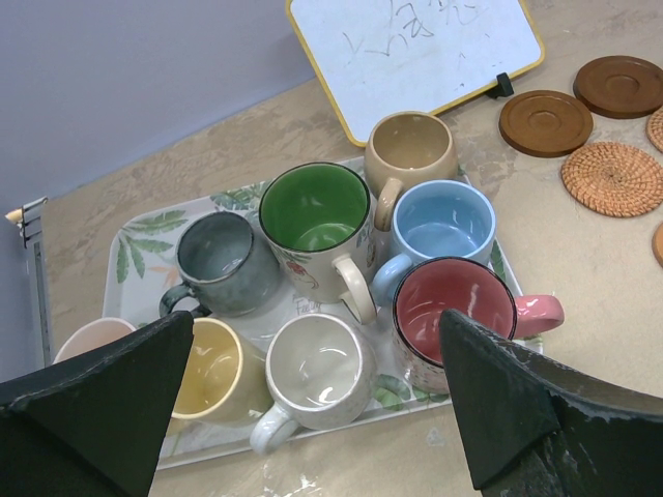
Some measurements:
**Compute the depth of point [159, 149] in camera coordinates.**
610 millimeters

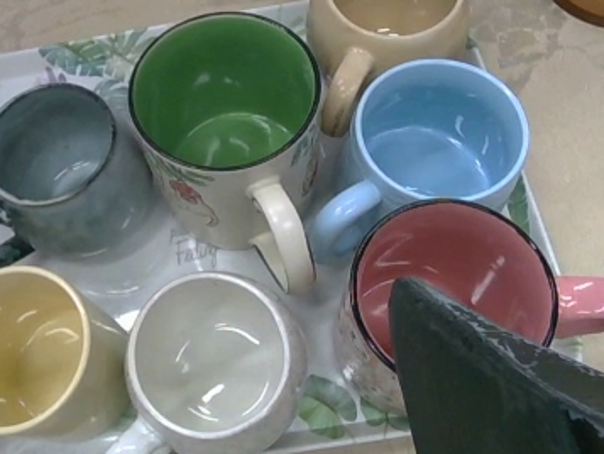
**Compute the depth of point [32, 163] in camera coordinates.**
400 millimeters

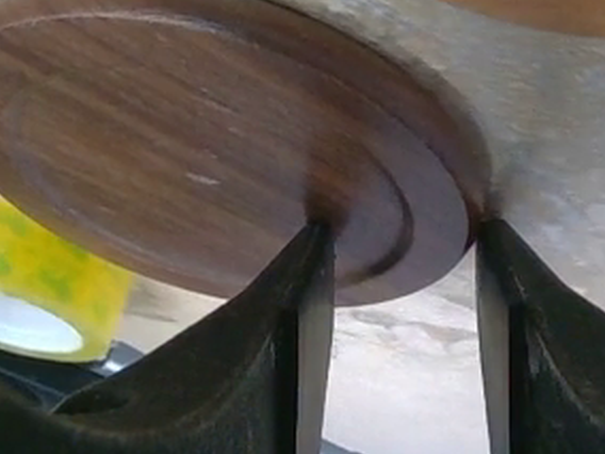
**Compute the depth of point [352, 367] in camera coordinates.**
230 millimeters

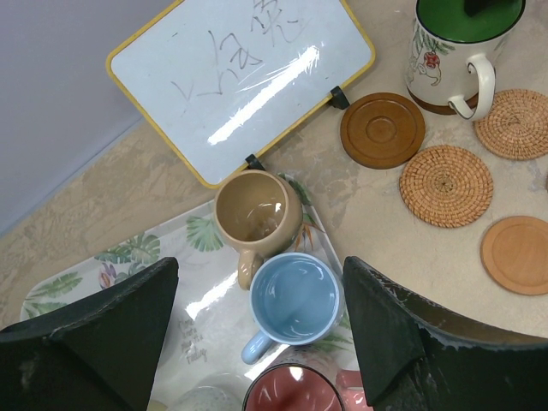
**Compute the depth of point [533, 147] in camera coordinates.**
402 millimeters

